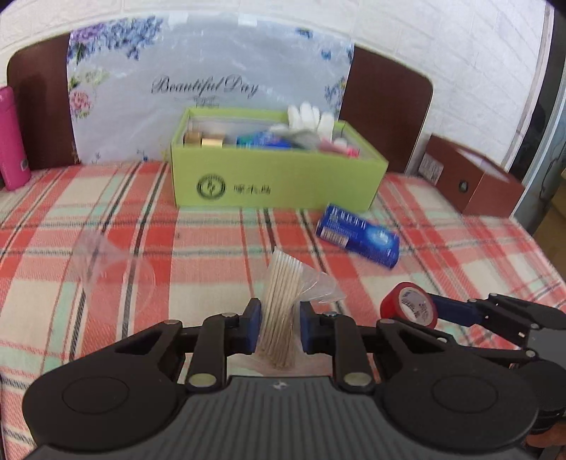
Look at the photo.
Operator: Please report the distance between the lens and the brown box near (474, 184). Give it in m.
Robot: ~0.416 m
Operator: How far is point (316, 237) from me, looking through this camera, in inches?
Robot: ~12.9 in
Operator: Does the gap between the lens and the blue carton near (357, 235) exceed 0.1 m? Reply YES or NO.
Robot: YES
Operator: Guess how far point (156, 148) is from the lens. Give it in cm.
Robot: ~40.5 cm
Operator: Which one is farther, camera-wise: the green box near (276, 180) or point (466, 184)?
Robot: point (466, 184)
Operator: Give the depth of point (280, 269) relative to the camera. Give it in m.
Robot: ~0.173 m
